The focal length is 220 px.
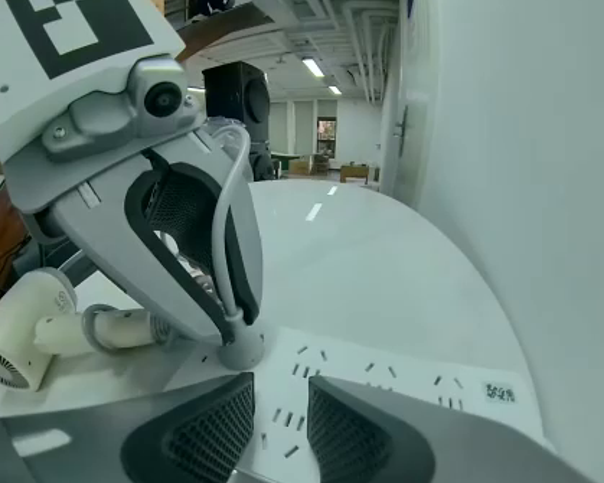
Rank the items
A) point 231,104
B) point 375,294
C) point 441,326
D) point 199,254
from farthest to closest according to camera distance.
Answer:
1. point 231,104
2. point 375,294
3. point 441,326
4. point 199,254

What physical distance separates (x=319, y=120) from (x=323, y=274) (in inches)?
207.34

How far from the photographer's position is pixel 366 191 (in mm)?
618

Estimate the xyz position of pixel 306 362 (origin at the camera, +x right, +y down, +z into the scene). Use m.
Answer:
(0.003, 0.073, 0.120)

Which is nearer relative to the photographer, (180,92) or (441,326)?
(180,92)

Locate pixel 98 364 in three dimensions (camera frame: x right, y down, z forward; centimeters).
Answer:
(-17.2, 9.9, 12.2)

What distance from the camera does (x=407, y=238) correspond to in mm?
341

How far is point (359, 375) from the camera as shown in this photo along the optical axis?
11.1 centimetres

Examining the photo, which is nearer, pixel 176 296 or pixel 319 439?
pixel 319 439

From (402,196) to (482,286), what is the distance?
97.9cm

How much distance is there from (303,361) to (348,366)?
0.028 meters

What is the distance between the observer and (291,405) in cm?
9.5

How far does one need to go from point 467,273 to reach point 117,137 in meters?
0.371

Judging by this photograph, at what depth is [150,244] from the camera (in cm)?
9.6

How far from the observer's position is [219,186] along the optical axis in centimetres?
12.4

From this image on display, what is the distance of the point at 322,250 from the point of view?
30.3cm

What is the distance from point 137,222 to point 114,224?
1.2 cm

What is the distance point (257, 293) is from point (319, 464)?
96mm

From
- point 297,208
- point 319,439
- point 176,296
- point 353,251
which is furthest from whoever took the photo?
point 297,208

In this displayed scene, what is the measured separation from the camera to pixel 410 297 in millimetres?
214

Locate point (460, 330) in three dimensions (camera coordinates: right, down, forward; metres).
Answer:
(0.151, 0.079, 0.171)

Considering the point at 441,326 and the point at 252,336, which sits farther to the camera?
the point at 441,326

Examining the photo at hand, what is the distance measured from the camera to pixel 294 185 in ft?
2.231
